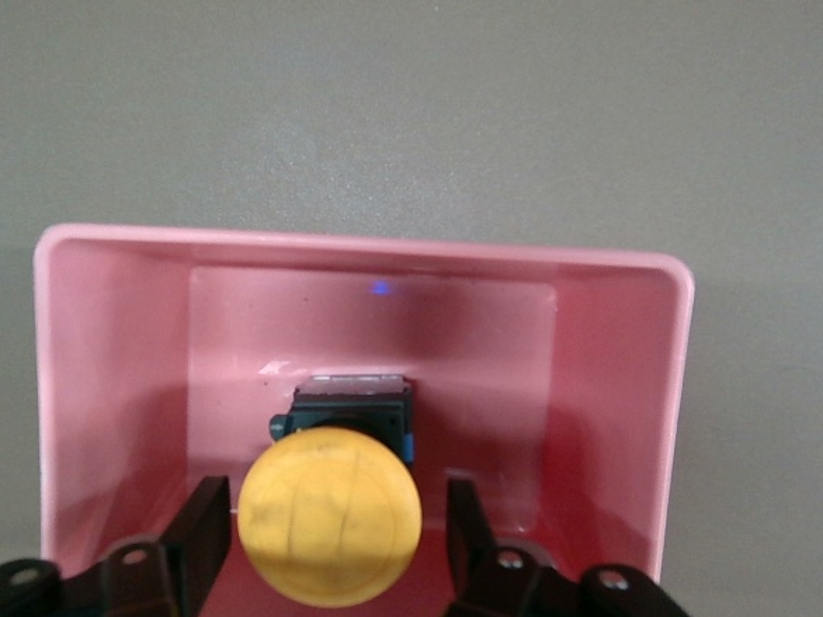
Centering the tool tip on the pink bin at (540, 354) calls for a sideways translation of 6.7 cm right.
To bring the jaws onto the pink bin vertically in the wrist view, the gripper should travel 4.1 cm up.
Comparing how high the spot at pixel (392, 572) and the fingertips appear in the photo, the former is lower.
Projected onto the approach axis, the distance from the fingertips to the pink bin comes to 2.7 cm.
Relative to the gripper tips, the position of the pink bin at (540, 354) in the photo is higher.
